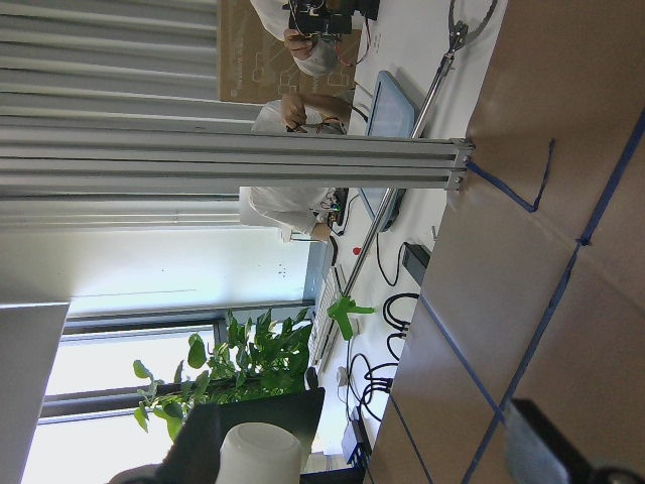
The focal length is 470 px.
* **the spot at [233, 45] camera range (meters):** 2.702
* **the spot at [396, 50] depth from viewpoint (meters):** 1.002
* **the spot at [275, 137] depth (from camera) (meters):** 0.538
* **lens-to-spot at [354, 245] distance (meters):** 1.263
